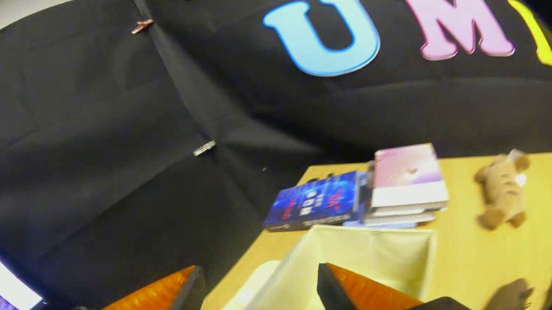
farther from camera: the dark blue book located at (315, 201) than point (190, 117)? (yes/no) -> no
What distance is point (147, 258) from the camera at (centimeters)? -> It's roughly 68.3 centimeters from the lens.
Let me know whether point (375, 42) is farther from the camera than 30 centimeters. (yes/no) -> yes
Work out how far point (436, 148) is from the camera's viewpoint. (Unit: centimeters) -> It's 65.1 centimeters away.
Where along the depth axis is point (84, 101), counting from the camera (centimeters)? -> 60.4 centimeters or so.
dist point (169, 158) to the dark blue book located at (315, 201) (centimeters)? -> My estimate is 57.3 centimeters.
